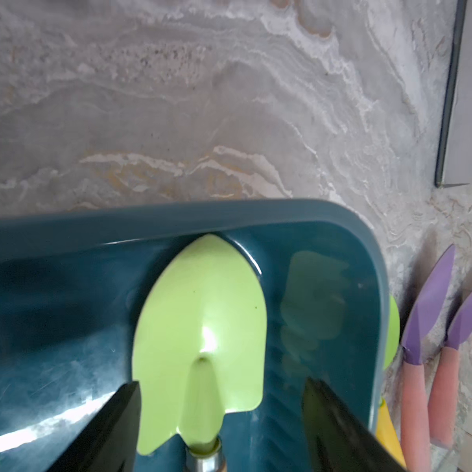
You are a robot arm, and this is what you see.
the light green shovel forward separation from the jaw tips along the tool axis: 3.2 cm
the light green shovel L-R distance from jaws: 1.2 cm to the left
